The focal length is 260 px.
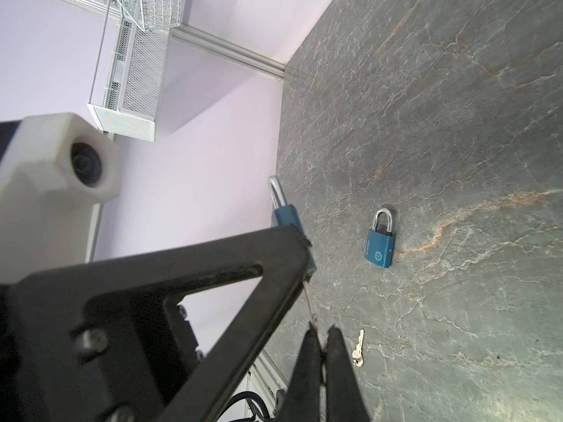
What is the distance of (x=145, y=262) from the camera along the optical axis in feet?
0.299

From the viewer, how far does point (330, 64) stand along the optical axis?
479mm

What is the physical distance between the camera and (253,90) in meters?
0.765

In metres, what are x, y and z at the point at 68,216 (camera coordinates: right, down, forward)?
(-0.091, 0.001, 0.130)

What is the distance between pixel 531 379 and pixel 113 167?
284 mm

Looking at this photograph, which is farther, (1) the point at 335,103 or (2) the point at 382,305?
(1) the point at 335,103

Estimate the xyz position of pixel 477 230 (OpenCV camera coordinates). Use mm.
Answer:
(166, 16, 200)

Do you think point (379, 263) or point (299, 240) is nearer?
point (299, 240)

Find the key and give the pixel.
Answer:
[309, 298]

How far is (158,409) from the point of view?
0.286 ft

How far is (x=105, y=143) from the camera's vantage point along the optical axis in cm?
14.1

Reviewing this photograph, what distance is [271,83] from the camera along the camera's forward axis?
782 mm

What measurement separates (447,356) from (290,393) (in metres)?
0.223

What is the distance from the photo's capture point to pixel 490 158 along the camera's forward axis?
7.59 inches

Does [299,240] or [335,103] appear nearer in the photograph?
[299,240]

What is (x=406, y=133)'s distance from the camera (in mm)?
284

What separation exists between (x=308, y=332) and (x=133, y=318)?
2.32 inches

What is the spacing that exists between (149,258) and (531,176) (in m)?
0.239
